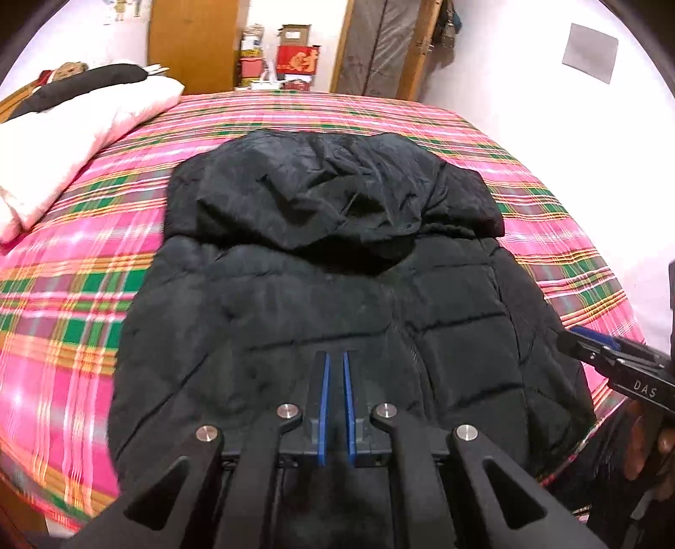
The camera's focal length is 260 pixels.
The spot at pixel (x=214, y=205) is more remote from the camera than the spot at pixel (x=481, y=368) by 42 mm.
Measured from the camera, the spot at pixel (x=455, y=168) sits behind the spot at pixel (x=376, y=448) by 322 mm.
In the comparison between the spot at pixel (x=370, y=316) and the spot at pixel (x=438, y=204), the closer to the camera is the spot at pixel (x=370, y=316).
In this image, the depth of the spot at pixel (x=417, y=342) is roughly 218 mm.
